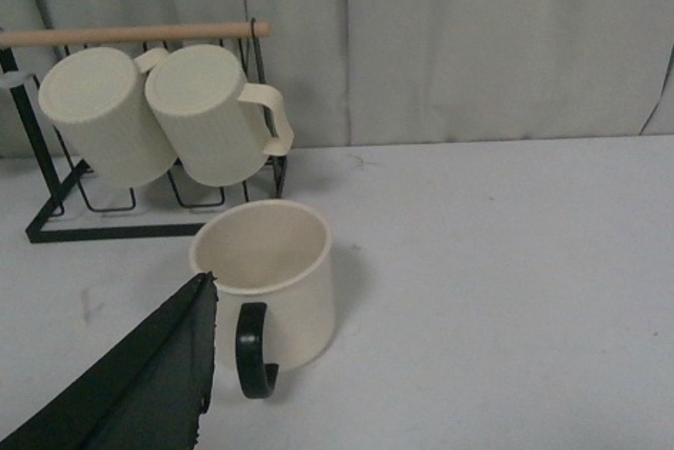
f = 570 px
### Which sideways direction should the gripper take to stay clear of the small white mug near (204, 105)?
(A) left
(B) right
B

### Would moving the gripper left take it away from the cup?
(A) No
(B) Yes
A

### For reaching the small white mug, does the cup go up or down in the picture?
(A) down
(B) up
B

